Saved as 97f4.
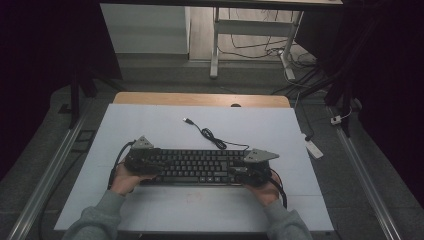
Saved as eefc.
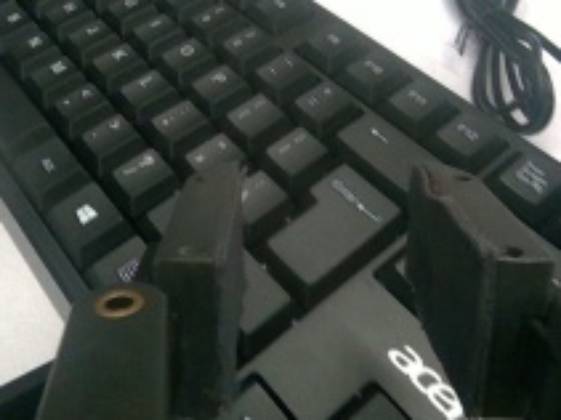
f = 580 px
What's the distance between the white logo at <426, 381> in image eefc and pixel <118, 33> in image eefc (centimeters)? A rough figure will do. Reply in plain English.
The Euclidean distance from the white logo at <426, 381> in image eefc to pixel <118, 33> in image eefc measures 16 centimetres.
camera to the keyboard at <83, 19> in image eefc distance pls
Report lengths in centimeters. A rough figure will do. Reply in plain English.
The camera's distance to the keyboard at <83, 19> in image eefc comes out to 21 centimetres.
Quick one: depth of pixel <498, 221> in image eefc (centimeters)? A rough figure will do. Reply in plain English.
The camera is separated from pixel <498, 221> in image eefc by 8 centimetres.
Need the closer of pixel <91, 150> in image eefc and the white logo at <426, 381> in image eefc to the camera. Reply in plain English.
Between pixel <91, 150> in image eefc and the white logo at <426, 381> in image eefc, the one closer to the camera is the white logo at <426, 381> in image eefc.
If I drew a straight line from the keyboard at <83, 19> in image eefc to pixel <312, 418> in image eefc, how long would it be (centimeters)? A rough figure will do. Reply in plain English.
Measured in 3D, the distance from the keyboard at <83, 19> in image eefc to pixel <312, 418> in image eefc is 16 centimetres.
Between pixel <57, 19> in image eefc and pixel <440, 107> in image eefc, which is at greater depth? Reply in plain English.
Of the two, pixel <57, 19> in image eefc and pixel <440, 107> in image eefc, the farther is pixel <57, 19> in image eefc.
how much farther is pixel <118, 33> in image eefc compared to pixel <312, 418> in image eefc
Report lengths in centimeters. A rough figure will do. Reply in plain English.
Subtracting the depth of pixel <312, 418> in image eefc from that of pixel <118, 33> in image eefc gives 8 centimetres.
